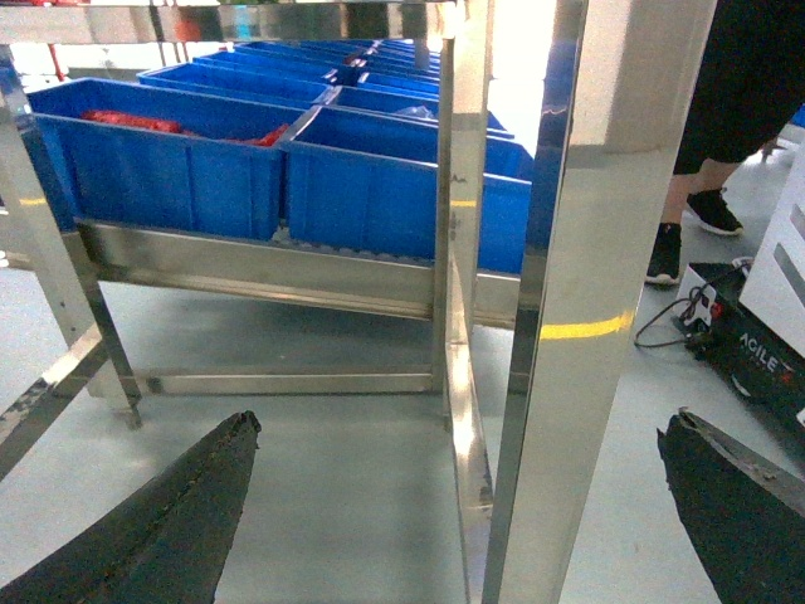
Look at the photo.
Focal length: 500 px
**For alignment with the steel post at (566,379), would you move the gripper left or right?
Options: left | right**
right

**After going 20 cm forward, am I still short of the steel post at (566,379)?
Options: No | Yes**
No

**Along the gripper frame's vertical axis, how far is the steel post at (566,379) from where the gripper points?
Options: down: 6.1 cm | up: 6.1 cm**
down: 6.1 cm

